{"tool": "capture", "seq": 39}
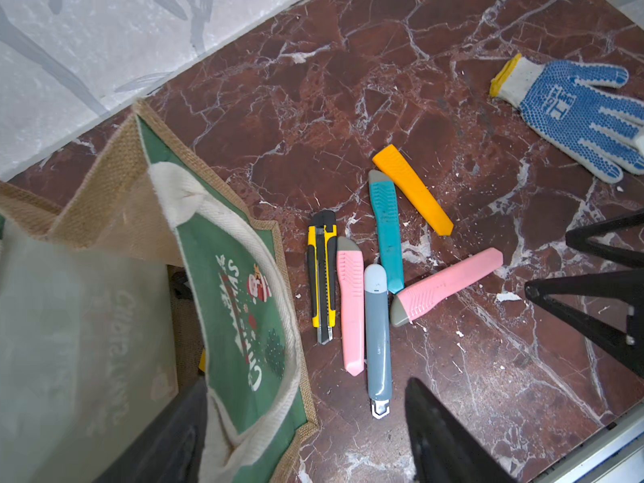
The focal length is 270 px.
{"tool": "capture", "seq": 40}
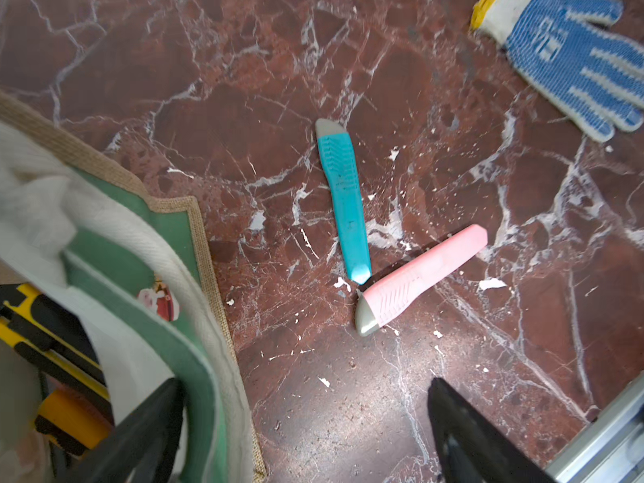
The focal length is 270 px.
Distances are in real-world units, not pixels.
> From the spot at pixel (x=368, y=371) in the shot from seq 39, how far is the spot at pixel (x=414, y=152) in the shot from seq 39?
~285 mm
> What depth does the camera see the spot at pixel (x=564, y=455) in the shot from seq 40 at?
~268 mm
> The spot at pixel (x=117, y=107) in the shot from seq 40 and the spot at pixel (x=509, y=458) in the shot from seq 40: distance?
~371 mm
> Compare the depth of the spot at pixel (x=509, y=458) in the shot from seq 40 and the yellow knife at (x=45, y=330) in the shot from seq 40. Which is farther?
the yellow knife at (x=45, y=330) in the shot from seq 40
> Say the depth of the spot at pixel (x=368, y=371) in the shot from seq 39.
~327 mm
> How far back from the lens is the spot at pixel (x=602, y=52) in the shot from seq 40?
~325 mm
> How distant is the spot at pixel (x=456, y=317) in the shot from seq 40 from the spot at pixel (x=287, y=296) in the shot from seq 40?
~167 mm
